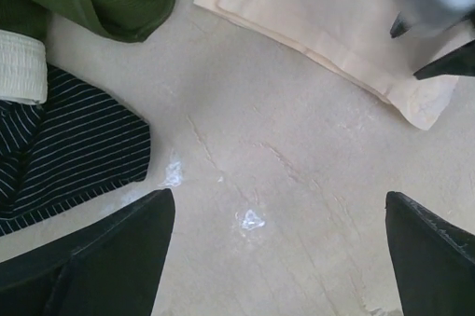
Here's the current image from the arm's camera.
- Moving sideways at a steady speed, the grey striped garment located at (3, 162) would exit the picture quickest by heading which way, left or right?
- Left.
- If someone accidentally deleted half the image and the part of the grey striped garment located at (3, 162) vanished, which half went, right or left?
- Left.
